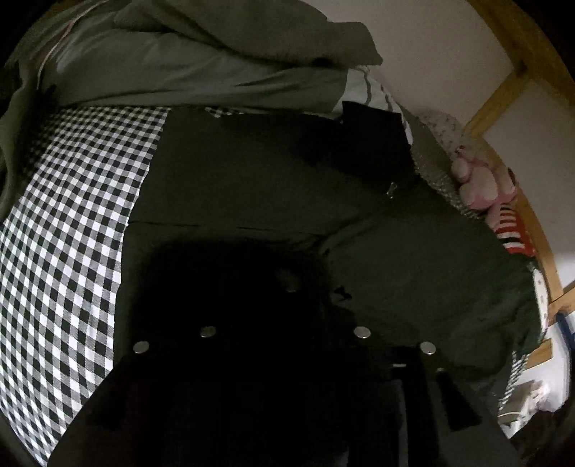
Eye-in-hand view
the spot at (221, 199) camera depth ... 189 mm
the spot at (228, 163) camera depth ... 205 mm
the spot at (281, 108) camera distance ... 291 mm
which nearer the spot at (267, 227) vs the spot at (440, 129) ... the spot at (267, 227)
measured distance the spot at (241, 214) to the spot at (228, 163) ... 59 mm
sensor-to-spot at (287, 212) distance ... 198 mm
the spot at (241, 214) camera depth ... 189 mm
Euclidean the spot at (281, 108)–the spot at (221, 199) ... 197 mm
